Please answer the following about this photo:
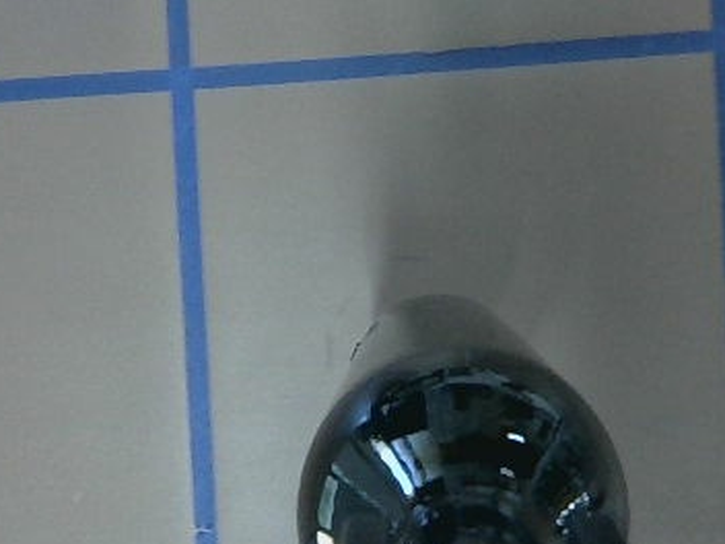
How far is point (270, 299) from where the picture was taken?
16.89 inches

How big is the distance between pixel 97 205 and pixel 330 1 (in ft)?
0.453

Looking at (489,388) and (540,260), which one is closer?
(489,388)

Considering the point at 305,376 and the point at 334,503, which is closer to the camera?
the point at 334,503

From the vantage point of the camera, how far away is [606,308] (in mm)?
421

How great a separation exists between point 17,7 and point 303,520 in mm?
313

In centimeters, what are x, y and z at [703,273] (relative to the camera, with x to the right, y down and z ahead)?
(15.2, 0.1, 41.8)

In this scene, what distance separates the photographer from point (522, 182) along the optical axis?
1.380 feet

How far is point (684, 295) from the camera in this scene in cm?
41.9

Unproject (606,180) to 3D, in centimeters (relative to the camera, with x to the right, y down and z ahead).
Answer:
(10.9, -4.1, 41.9)

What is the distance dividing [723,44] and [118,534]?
1.140 feet

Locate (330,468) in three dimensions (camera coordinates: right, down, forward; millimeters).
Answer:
(-7, 41, 201)

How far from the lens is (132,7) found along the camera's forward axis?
42.6 cm

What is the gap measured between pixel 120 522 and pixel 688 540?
254mm

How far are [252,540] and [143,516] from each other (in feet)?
0.164

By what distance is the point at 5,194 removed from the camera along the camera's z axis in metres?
0.433

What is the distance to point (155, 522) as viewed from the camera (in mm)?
436

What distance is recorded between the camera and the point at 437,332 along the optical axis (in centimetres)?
26.7

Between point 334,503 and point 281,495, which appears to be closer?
point 334,503

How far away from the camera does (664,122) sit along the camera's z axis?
41.6 centimetres

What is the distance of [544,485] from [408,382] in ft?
0.120
